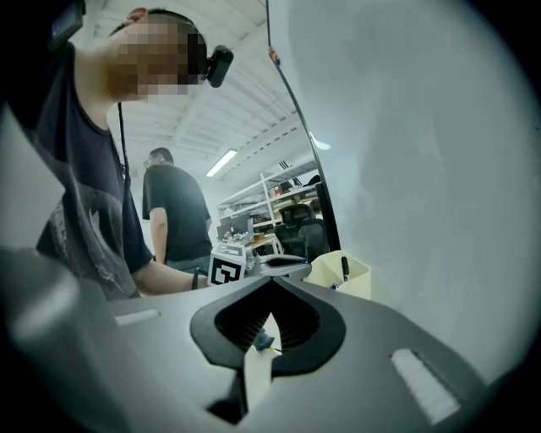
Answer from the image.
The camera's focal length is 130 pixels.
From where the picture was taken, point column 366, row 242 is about 17.3 cm away.
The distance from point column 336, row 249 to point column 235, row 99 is 221.5 cm.
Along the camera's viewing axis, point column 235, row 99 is 144.4 cm out.
